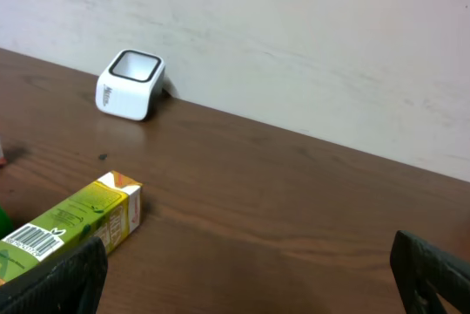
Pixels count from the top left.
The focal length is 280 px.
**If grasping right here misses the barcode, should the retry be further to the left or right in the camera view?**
left

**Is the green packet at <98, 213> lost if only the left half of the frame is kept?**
no

